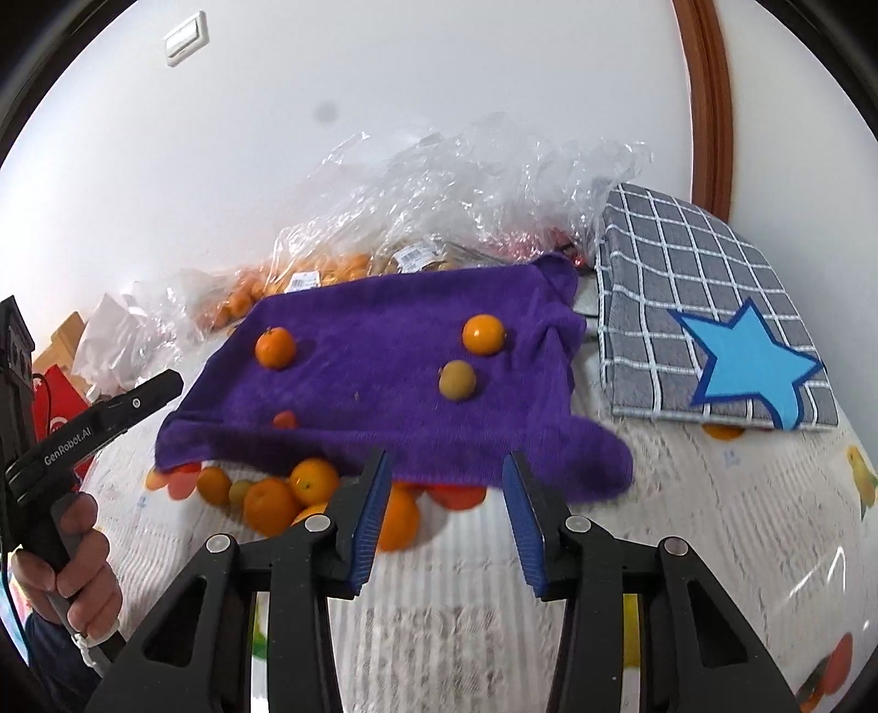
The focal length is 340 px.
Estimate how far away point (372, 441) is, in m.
0.191
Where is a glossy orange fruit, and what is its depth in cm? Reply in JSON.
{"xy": [483, 330], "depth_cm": 26.3}
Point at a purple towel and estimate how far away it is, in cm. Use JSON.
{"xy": [376, 340], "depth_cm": 32.1}
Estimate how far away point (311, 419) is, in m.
0.256
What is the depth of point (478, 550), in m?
0.167
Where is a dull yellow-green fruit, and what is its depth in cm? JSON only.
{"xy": [455, 377], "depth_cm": 23.6}
